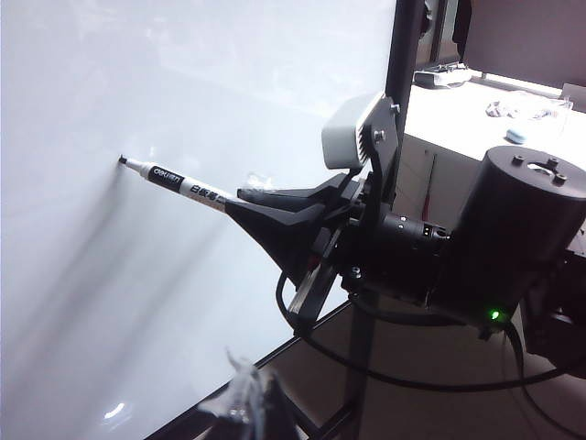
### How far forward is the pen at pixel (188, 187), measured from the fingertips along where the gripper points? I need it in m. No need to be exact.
Around 0.22m forward.

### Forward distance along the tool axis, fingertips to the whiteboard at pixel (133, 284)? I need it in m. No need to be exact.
0.25m.

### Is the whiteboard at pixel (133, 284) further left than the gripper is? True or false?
true

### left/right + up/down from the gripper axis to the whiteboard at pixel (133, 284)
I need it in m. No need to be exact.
Move the gripper 0.15m left and 0.17m down.

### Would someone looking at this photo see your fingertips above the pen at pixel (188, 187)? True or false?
False.

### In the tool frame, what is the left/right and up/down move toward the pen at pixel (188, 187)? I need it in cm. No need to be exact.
Shift 8cm left and 5cm down.

